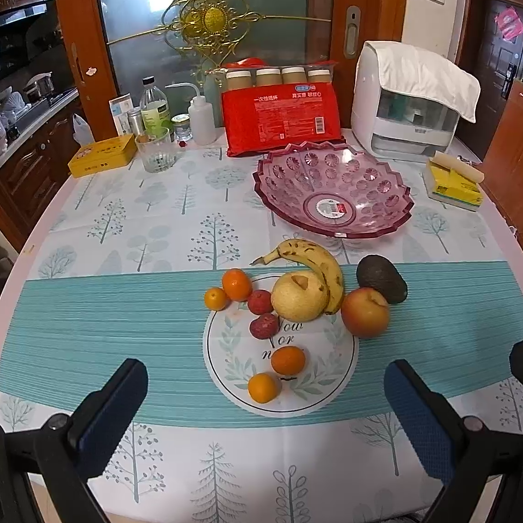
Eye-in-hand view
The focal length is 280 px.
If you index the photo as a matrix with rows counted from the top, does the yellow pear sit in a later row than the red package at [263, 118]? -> yes
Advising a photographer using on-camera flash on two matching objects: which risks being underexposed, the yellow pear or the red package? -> the red package
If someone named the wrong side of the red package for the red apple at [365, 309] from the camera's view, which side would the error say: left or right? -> left
